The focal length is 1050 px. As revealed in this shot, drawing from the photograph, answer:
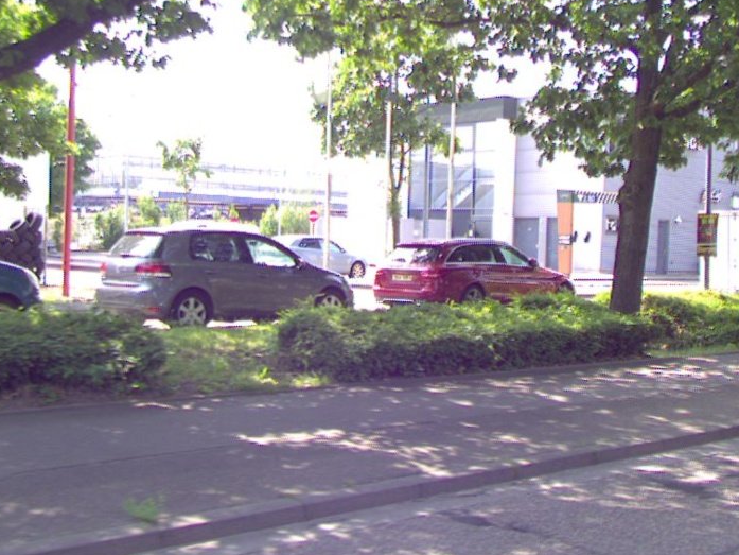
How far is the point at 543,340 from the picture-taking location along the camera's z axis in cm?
1292

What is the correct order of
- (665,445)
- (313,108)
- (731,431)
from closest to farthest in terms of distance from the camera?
(665,445), (731,431), (313,108)

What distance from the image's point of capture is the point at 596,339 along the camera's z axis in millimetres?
13777

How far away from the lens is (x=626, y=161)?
17.8 m

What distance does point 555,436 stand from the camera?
28.2ft

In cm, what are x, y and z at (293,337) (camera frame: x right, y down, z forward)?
(-83, 62, 1121)

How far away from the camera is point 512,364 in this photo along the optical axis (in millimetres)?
12568

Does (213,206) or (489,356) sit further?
(213,206)

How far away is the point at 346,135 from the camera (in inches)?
1258

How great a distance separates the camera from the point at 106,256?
14743 mm

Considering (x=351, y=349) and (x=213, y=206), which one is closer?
(x=351, y=349)

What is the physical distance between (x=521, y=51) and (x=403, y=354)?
27.9ft

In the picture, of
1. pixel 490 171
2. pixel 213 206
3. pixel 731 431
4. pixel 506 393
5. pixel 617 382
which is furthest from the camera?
pixel 213 206

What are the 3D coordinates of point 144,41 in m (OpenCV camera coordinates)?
(-2.18, -2.19, 10.03)

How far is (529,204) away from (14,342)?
41349 millimetres

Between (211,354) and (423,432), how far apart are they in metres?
3.67

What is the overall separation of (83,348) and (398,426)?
2.76 metres

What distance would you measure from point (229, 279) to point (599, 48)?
6.33 m

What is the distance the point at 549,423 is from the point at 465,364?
3.01 m

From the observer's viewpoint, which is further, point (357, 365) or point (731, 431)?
point (357, 365)

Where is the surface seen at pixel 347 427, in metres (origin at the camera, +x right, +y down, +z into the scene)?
(-0.19, 1.14, 8.34)

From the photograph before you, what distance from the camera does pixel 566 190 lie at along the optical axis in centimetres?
4128

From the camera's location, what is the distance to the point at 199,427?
7999 millimetres
